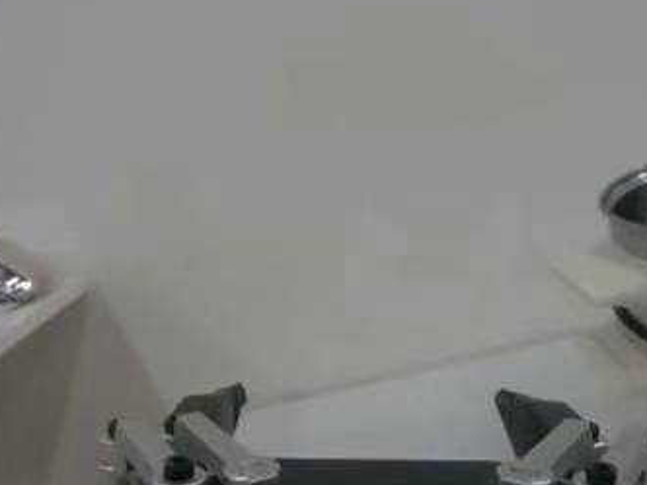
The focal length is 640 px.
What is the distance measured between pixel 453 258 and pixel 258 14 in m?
0.339

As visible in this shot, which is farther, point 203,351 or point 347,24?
point 203,351

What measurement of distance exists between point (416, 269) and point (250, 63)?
0.956 feet

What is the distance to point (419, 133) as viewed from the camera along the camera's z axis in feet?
2.284

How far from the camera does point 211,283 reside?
0.746 meters

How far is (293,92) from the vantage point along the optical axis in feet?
2.275

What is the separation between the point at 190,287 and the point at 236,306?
0.058 m

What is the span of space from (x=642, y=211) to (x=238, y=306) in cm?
45.2

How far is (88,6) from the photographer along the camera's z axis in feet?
2.250

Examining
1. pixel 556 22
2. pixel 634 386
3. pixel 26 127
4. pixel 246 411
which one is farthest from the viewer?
pixel 246 411

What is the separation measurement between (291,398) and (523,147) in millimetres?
396

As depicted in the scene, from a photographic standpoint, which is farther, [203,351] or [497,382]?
[203,351]

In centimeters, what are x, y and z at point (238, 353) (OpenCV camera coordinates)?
(-10.0, 13.1, 76.4)

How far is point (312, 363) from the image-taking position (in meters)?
0.761

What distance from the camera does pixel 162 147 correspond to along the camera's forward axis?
71.3 centimetres

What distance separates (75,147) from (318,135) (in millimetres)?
270

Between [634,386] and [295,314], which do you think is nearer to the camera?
[634,386]

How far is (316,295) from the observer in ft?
2.435

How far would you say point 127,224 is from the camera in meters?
0.735

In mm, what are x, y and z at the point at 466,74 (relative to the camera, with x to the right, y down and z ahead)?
(154, -179, 681)

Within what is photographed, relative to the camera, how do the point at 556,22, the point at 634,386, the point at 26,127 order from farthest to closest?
1. the point at 26,127
2. the point at 556,22
3. the point at 634,386

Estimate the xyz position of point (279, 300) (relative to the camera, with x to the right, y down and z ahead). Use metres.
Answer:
(-0.050, 0.067, 0.746)

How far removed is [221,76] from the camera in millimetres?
694
